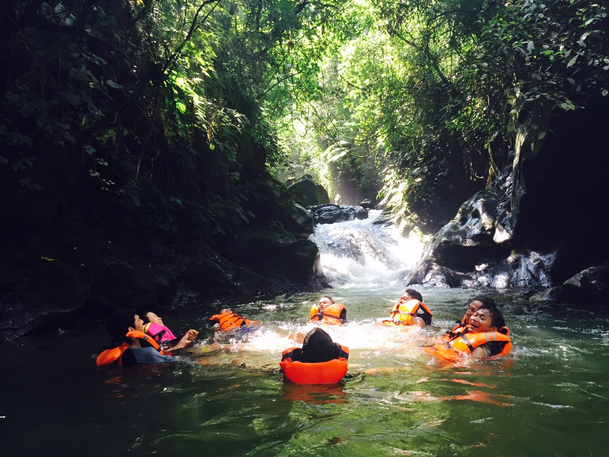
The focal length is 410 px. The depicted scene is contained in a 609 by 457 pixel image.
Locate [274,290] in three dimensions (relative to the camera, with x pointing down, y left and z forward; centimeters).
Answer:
(163, 80, 1090)

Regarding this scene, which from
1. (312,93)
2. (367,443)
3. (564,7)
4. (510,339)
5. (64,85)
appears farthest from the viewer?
(312,93)

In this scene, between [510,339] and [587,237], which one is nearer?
[510,339]

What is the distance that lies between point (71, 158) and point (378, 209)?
17092mm

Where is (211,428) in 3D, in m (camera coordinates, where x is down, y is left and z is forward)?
(1.30, 0.60, 2.68)

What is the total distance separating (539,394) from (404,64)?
14.4m

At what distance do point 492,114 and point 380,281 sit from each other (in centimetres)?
603

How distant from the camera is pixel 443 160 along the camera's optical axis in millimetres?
16125

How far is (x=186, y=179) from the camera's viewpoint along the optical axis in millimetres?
9938

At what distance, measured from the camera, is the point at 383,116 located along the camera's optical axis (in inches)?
626

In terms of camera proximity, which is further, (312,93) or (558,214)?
(312,93)

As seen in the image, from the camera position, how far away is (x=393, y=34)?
1285 centimetres

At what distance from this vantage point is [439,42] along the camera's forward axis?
14016mm

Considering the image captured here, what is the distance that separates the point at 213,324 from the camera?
6684 millimetres

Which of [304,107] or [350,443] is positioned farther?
[304,107]

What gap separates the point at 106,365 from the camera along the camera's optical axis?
445 centimetres

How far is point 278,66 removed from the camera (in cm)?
928

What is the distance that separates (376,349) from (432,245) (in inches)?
329

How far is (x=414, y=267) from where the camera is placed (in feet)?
43.3

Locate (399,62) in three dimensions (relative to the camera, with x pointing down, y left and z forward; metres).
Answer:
(-6.28, -3.58, 15.55)

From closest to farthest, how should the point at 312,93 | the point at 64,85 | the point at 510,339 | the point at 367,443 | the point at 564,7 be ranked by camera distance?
1. the point at 367,443
2. the point at 510,339
3. the point at 64,85
4. the point at 564,7
5. the point at 312,93

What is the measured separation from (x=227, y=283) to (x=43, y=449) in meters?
7.62

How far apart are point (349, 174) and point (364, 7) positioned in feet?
48.9
